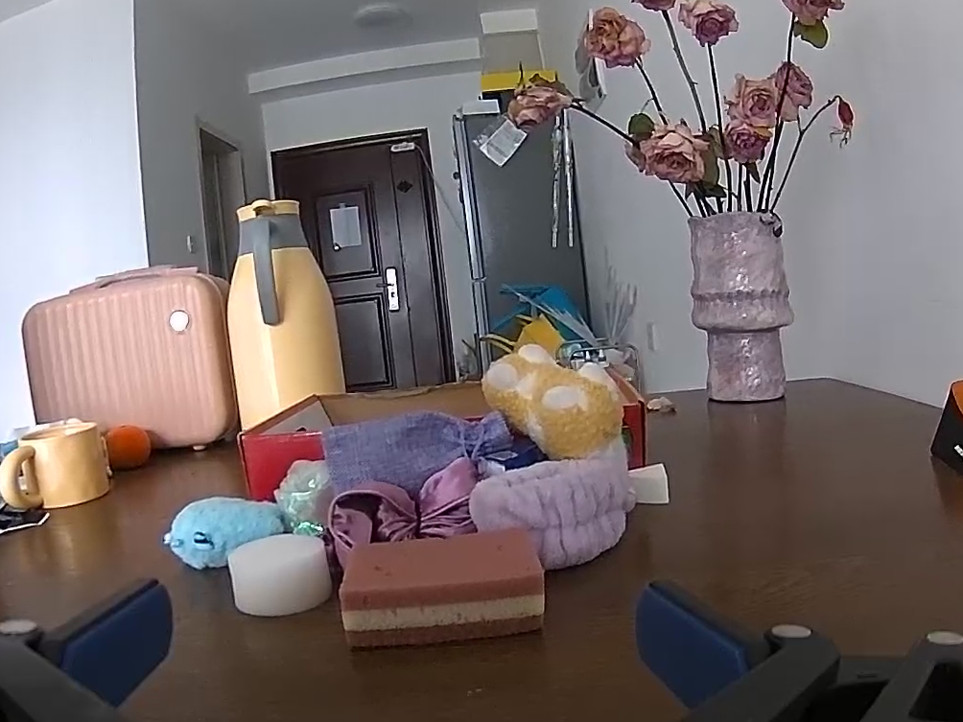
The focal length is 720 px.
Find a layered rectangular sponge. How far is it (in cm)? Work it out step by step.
Position in the image: (440, 587)
Edge pixels: (340, 601), (544, 579)
Apparent size = √((544 − 340)² + (601 − 579)²) = 205 px
True size ≈ 9.9 cm
Distance from the camera = focal length × true size / apparent size = 720 × 9.9 / 205 = 34.8 cm
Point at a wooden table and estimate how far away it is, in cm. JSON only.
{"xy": [835, 547], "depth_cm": 37.2}
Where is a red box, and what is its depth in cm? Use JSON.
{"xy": [282, 446], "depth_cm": 58.2}
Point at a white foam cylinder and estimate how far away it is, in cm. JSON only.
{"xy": [279, 575], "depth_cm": 39.2}
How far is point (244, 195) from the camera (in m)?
4.600
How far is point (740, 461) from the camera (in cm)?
58.2
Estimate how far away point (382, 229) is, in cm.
516.9
